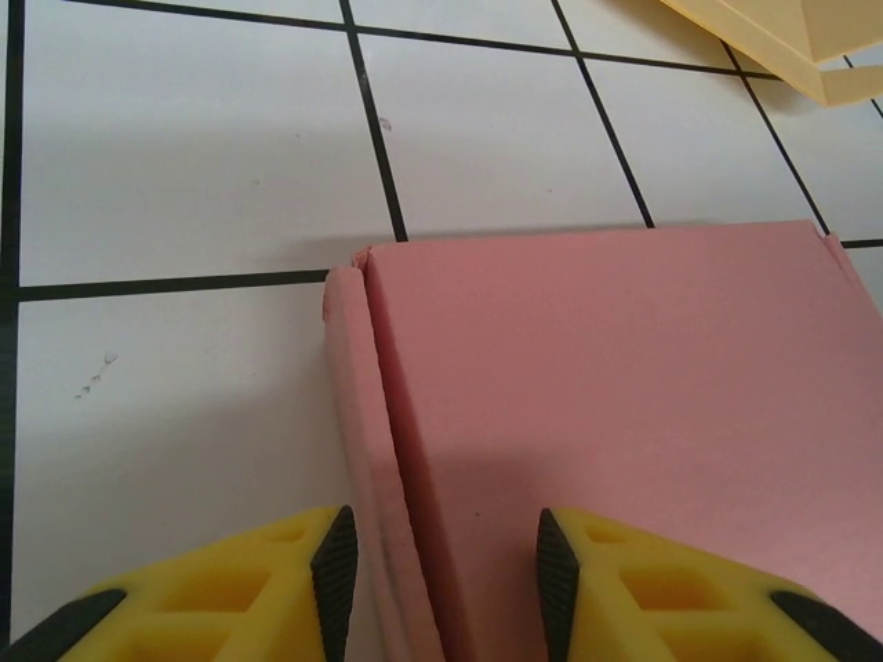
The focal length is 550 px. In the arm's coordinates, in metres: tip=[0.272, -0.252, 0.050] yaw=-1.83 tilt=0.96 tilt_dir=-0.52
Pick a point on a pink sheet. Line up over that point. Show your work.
Pink sheet: at (676, 382)
Where the gripper would land: (444, 533)
Gap right in the picture ~ 0.055 m
Gap up in the picture ~ 0.034 m
Picture right, in the arm's axes = (cos(yaw), sin(yaw)) = (cos(-1.83), sin(-1.83)) = (-0.256, -0.967)
Picture up, in the arm's axes = (-sin(yaw), cos(yaw)) = (0.967, -0.256)
Move = gap right * picture right + gap up * picture up = 0.055 * (-0.256, -0.967) + 0.034 * (0.967, -0.256) = (0.019, -0.062) m
Goal = tip + move = (0.272, -0.252) + (0.019, -0.062) = (0.291, -0.314) m
Length of the move = sqrt(0.019**2 + (-0.062)**2) = 0.065 m
Lined up already (within 0.02 m)? 0.065 >= 0.02, so no
